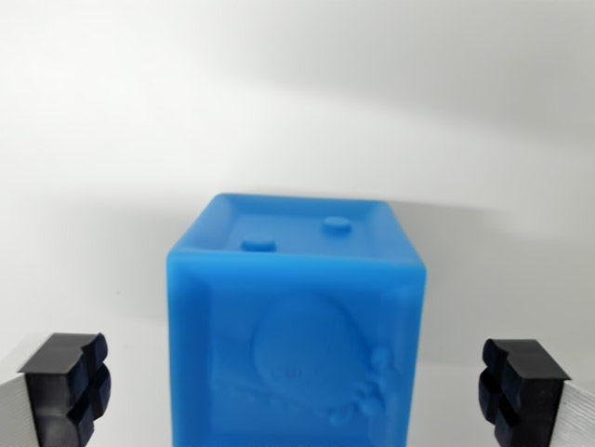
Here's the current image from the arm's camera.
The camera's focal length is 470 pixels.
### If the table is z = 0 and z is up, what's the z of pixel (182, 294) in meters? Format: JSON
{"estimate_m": 0.051}

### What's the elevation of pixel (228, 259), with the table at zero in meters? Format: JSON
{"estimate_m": 0.050}

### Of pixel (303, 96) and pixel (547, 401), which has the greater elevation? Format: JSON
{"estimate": "pixel (547, 401)"}

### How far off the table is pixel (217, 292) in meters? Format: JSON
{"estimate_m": 0.051}

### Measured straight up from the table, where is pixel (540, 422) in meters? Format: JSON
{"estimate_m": 0.064}

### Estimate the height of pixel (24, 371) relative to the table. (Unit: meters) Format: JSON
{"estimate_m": 0.065}

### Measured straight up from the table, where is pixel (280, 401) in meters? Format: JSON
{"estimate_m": 0.051}

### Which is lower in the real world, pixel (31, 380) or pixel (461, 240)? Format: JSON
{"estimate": "pixel (461, 240)"}

